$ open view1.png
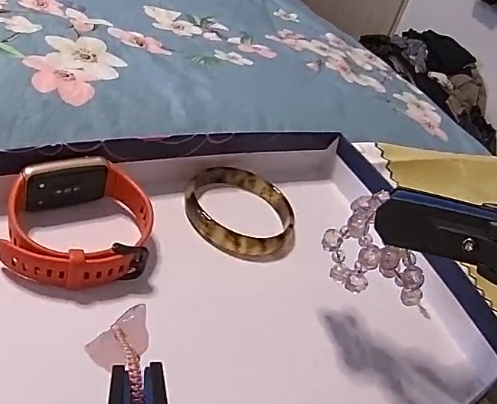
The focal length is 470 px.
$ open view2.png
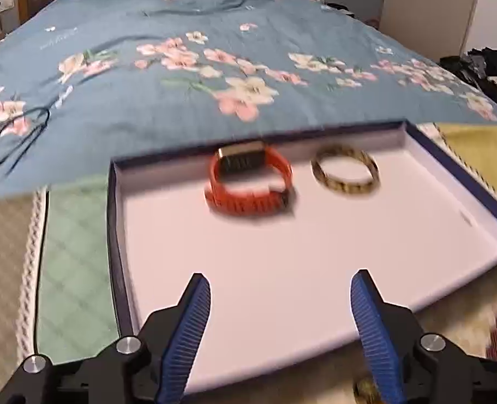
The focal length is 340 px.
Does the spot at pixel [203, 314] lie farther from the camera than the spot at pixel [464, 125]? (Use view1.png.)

nope

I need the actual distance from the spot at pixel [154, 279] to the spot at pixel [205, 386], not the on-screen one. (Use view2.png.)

92 mm

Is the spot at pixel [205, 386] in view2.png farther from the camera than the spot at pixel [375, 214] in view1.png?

nope

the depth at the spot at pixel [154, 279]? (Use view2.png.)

210 mm

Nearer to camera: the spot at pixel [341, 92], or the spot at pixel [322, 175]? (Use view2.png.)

the spot at pixel [322, 175]

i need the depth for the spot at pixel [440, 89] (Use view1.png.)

1566 mm

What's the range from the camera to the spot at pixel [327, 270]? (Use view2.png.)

220 mm

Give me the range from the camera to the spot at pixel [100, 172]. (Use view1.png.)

216 mm

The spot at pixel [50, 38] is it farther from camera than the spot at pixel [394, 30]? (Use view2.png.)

nope

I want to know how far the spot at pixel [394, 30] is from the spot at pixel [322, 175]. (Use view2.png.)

2527 mm

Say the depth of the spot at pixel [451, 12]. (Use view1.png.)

1727 mm

